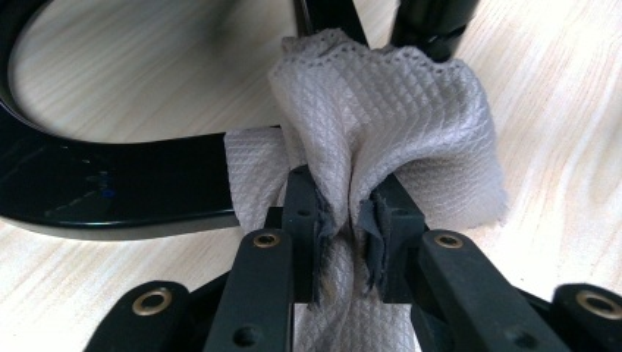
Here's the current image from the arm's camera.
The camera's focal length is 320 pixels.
What's farther from the viewpoint: the point at (189, 275) or the point at (18, 143)? Answer in a sentence.
The point at (18, 143) sits farther back.
How far does the camera sit from the point at (35, 30) (centimetres)? Round it. Tell me briefly.
Depth: 19 centimeters.
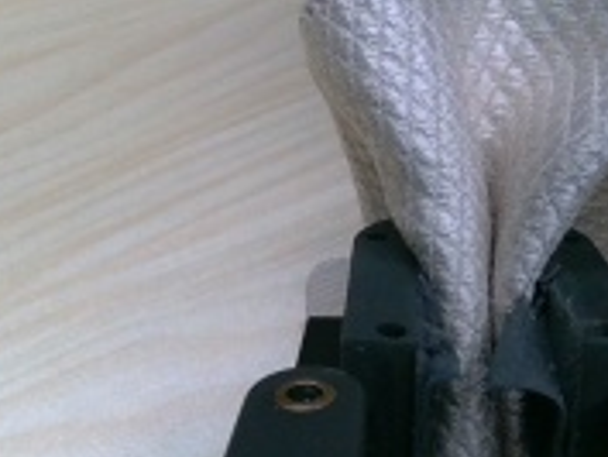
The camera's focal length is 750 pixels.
What's farther from the viewpoint: the point at (324, 341) or the point at (104, 273)? Answer in a sentence.
The point at (104, 273) sits farther back.
How far does the camera sit from the point at (575, 176) (centimetres)? Round it. Tell me briefly.
Depth: 9 centimeters.
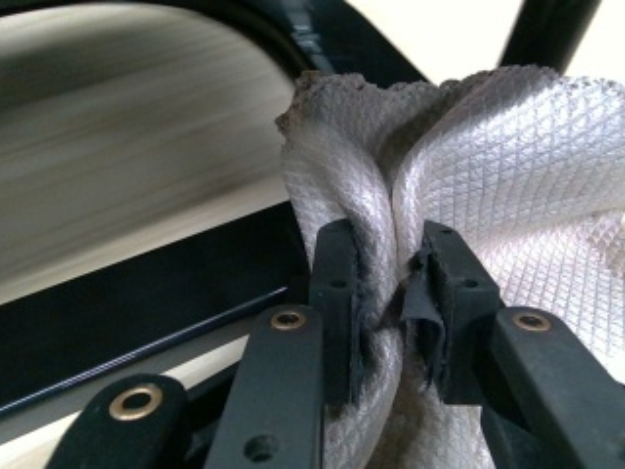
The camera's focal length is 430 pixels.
What's farther from the viewpoint: the point at (295, 47) or the point at (424, 354)? Answer in a sentence.
The point at (295, 47) sits farther back.
How far does the camera sit from the point at (403, 147) (centimetres)? Round it. Tell me briefly.
Depth: 10 centimeters.
